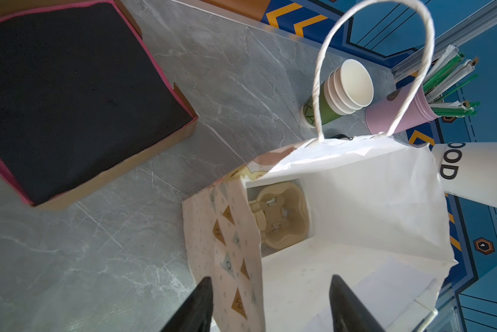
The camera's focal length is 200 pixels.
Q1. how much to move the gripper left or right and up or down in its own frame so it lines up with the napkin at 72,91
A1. 25.2 centimeters left and 6.2 centimeters up

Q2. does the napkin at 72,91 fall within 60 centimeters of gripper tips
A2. yes

